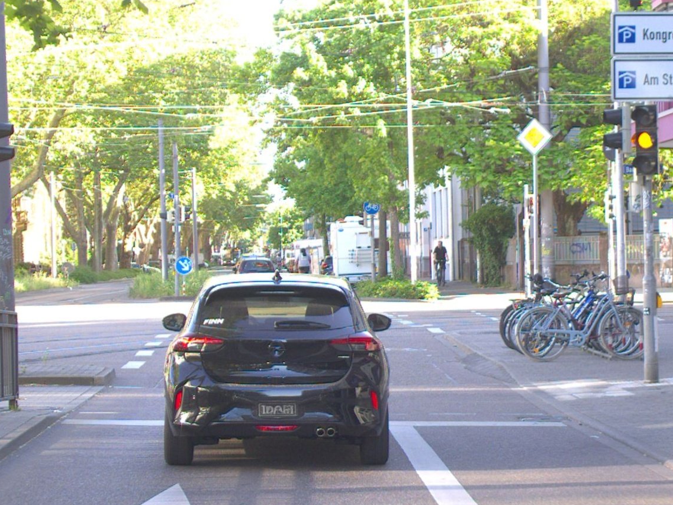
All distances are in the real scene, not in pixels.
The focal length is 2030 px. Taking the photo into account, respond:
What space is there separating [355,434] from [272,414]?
668mm

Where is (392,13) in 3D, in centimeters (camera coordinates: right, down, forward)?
(188, -793, 6780)

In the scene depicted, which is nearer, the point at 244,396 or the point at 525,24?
the point at 244,396

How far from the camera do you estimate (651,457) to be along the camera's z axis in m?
16.3

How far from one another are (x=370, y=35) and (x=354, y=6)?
210 cm

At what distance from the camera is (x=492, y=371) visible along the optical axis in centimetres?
2742

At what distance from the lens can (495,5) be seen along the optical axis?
66159 millimetres

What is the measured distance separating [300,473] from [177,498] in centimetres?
177

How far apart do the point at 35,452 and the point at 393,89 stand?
2007 inches

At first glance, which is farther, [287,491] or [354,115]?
[354,115]

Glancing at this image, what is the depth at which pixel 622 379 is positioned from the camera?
24368mm

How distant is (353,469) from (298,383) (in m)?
1.31

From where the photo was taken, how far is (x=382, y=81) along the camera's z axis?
6670 centimetres

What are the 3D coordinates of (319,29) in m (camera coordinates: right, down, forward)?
(-0.57, -7.35, 67.53)

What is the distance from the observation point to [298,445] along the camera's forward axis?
46.9ft

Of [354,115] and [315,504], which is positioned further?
[354,115]

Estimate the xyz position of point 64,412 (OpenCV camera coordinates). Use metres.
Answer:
(-2.76, 1.62, 20.57)

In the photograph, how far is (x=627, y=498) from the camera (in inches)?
530

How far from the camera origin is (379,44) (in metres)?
66.7

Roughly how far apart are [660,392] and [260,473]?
896 cm

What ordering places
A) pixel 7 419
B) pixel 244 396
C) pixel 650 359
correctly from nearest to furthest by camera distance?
pixel 244 396 < pixel 7 419 < pixel 650 359

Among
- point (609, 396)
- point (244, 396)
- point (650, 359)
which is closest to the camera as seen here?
point (244, 396)

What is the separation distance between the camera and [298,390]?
14297mm
